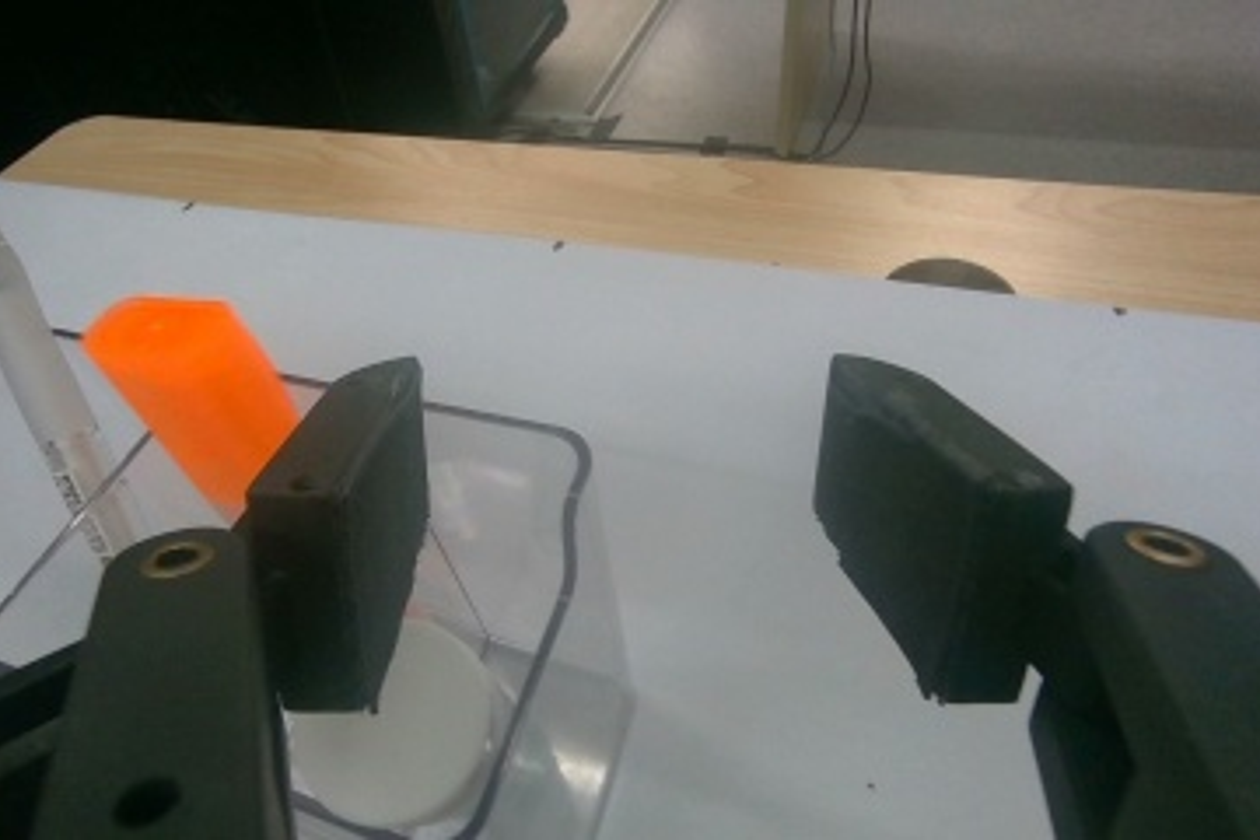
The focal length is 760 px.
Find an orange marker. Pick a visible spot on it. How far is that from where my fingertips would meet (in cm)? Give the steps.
Where the fingertips would meet: pixel (629, 464), depth: about 11.2 cm
Orange marker: pixel (187, 390), depth: about 11.7 cm
Forward = object depth - fingertip depth = 11.7 - 11.2 = 0.5 cm
Right of the fingertips: about -6.8 cm
Down from the fingertips: about -1.1 cm
Distance = sqrt(forward^2 + right^2 + down^2) = sqrt(0.5^2 + (-6.8)^2 + (-1.1)^2) = 6.9 cm
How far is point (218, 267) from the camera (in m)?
0.339
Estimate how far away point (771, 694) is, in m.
0.190
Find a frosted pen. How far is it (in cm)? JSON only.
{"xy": [22, 351], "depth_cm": 14.9}
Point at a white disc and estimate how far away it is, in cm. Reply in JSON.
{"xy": [407, 719], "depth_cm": 11.0}
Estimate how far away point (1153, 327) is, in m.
0.247
